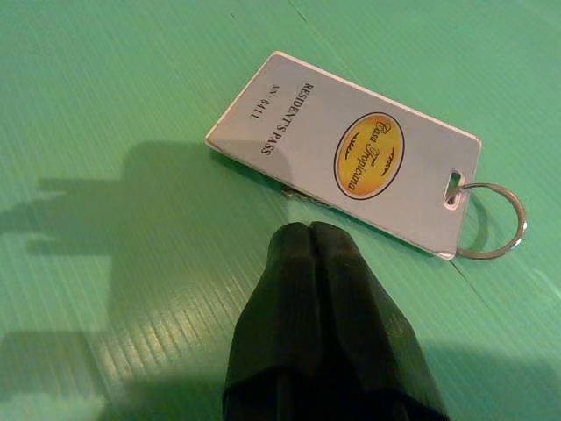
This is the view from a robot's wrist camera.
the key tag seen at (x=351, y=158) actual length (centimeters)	10.1
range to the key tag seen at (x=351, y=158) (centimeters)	11.2
